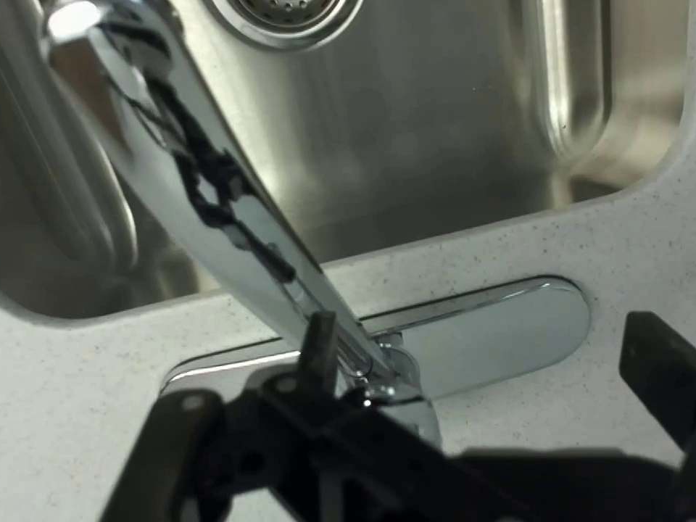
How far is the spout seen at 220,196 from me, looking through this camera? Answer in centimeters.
The depth is 13.2 cm.
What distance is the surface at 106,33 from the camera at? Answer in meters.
0.107 m, roughly.
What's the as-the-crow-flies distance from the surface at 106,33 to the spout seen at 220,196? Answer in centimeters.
4.1 cm or so.
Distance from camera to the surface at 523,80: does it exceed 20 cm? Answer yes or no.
Yes.
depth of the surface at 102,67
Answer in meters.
Close to 0.110 m.
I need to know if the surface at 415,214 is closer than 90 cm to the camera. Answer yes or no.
Yes.
